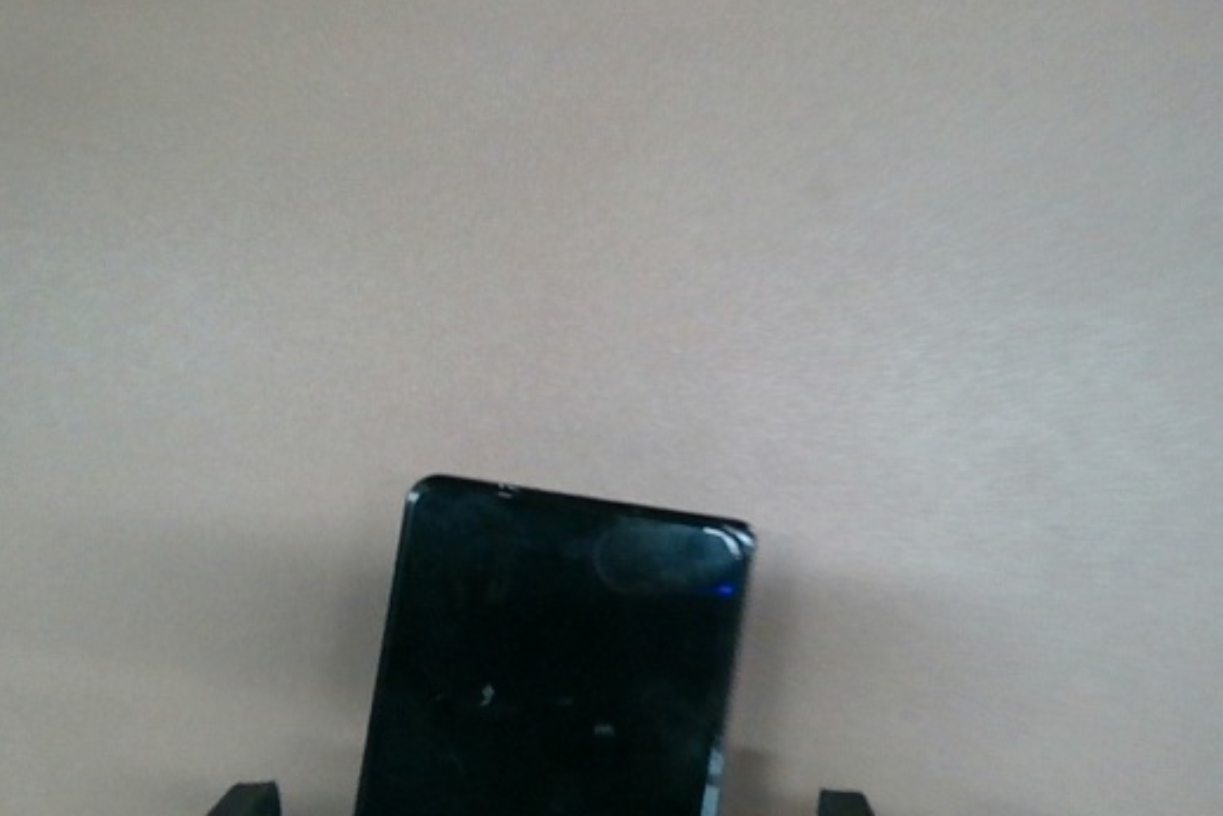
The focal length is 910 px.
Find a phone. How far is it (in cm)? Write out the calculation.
Position in the image: (542, 770)
Opposite edges: (366, 753), (714, 809)
Apparent span = sqrt((714 - 366)^2 + (809 - 753)^2) = 352 px
True span: about 6.5 cm
Depth = focal length * true span / apparent span = 910 * 6.5 / 352 = 16.8 cm
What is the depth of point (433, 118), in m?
0.202
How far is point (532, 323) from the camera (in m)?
0.196
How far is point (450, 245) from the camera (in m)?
0.200
